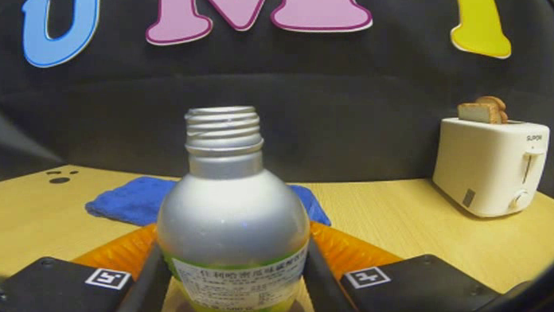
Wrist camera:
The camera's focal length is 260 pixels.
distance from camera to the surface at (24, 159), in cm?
39.1cm.
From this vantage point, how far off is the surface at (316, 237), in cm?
12.7cm.
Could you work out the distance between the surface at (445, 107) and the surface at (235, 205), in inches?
18.6in.
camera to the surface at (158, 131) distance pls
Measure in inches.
17.2in.
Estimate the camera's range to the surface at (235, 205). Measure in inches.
3.5in.
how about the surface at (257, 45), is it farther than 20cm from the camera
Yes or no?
Yes.
